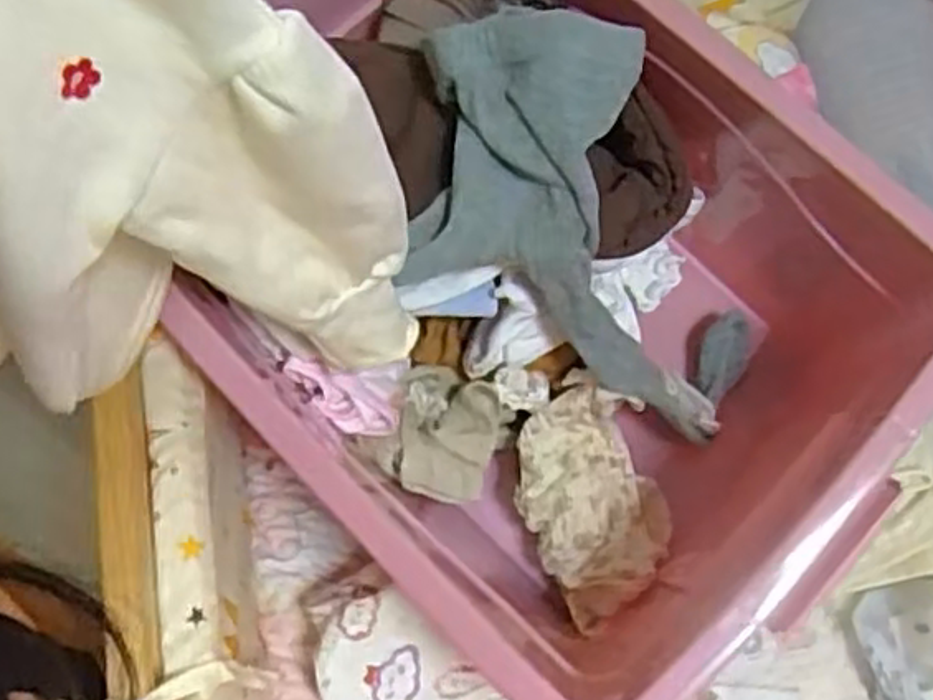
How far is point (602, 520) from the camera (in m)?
0.642
